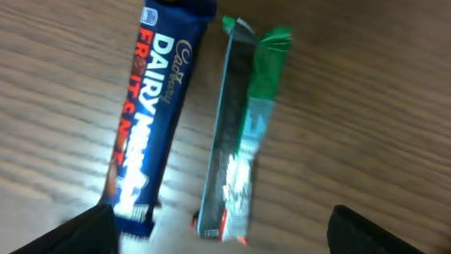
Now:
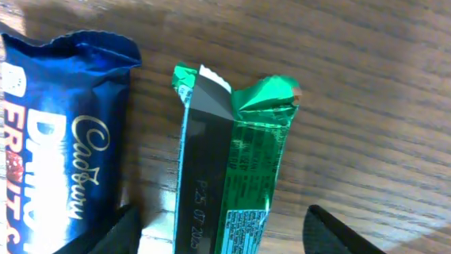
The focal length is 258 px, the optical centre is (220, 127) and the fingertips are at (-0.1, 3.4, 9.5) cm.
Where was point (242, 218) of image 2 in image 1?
[257, 104]
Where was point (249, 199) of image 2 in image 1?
[262, 93]
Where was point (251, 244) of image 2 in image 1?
[262, 122]
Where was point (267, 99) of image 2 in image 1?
[274, 38]
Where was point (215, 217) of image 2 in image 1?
[241, 101]
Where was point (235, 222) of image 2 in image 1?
[253, 106]
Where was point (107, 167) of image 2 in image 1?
[186, 74]
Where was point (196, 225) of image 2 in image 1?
[231, 107]
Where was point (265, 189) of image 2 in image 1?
[272, 87]
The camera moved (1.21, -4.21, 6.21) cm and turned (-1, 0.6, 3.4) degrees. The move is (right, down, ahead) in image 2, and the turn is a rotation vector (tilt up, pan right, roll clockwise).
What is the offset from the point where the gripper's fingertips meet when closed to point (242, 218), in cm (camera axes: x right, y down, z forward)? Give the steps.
Match in image 1: (257, 104)
Lens distortion: small
Without the rotation = (257, 104) rotated by (1, -0.6, -3.4) degrees = (253, 97)
Parallax in y = 97 - 218 = -121 px
Pixels from centre = 97 - 127 = -30 px
Depth = (focal length * move down - pixels from centre * move ahead) / parallax = (258 * (-4.21) - (-30) * 6.21) / (-121) = (-1086.18 - (-186.3)) / (-121) = -899.88 / (-121) = 7.4 cm
Right of the camera = (x - centre x) * depth / focal length = (242 - 220) * 7.4 / 258 = 0.6 cm
Down from the camera = (y - centre y) * depth / focal length = (218 - 127) * 7.4 / 258 = 2.6 cm
Offset = (right, down, depth) - fingertips = (0.6, 2.6, 7.4) - (-0.1, 3.4, 9.5) = (0.7, -0.8, -2.1) cm
If I closed now, would that point be between the fingertips? maybe
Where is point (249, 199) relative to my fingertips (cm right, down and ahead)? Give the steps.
Match in image 1: (262, 93)
Lens distortion: small
Without the rotation = (262, 93) rotated by (1, -0.6, -3.4) degrees = (257, 86)
Parallax in y = 86 - 199 = -113 px
Pixels from centre = 86 - 127 = -41 px
Depth = (focal length * move down - pixels from centre * move ahead) / parallax = (258 * (-4.21) - (-41) * 6.21) / (-113) = (-1086.18 - (-254.61)) / (-113) = -831.57 / (-113) = 7.4 cm
Right of the camera = (x - centre x) * depth / focal length = (249 - 220) * 7.4 / 258 = 0.8 cm
Down from the camera = (y - centre y) * depth / focal length = (199 - 127) * 7.4 / 258 = 2.1 cm
Offset = (right, down, depth) - fingertips = (0.8, 2.1, 7.4) - (-0.1, 3.4, 9.5) = (0.9, -1.3, -2.1) cm
If I closed now, would that point be between the fingertips? no
